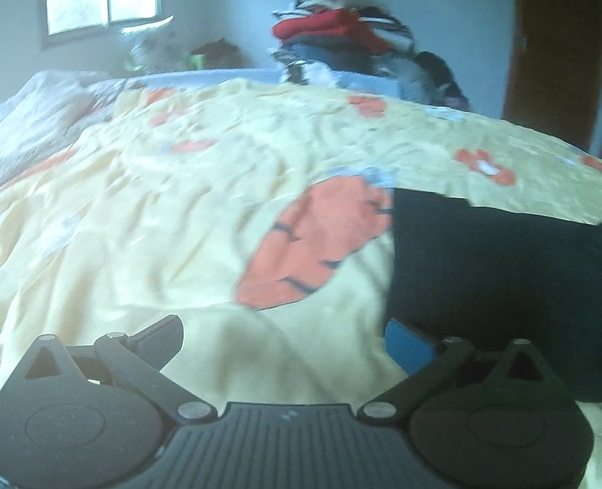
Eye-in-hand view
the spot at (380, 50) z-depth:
1.71 metres
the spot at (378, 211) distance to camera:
0.29 metres
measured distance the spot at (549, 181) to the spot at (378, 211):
0.34 metres
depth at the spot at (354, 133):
0.46 metres
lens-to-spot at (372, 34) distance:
1.62 metres
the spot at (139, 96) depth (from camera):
0.72 metres
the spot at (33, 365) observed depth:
0.06 metres
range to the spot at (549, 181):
0.37 metres
